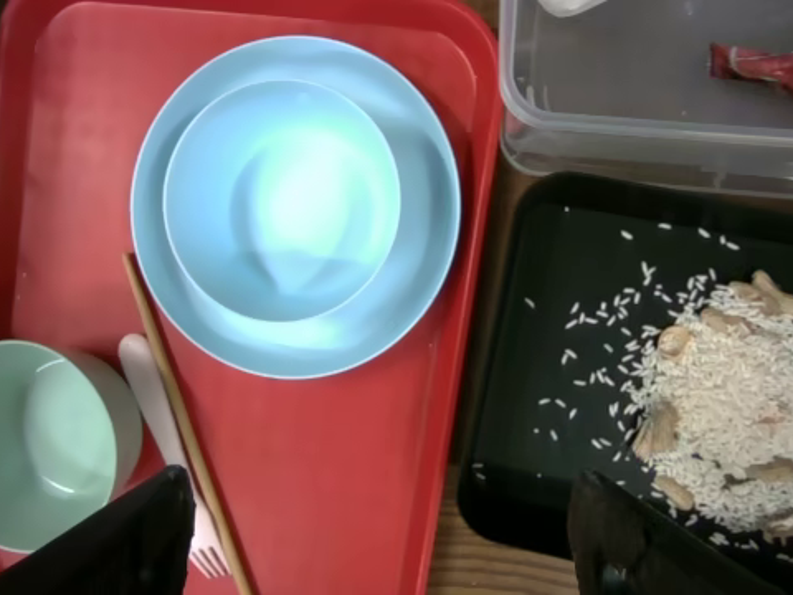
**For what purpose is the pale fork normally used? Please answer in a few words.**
Picking up and eating food

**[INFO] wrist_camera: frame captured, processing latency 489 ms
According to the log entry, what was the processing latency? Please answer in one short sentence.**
The processing latency was 489 ms.

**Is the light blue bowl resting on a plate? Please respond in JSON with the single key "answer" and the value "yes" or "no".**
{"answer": "yes"}

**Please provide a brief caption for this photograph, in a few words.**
Tableware on a red tray beside scattered rice

**I'd like to know the width of the light blue plate at (425, 283). Give it in centimeters. Leave out the unit.**
18.5

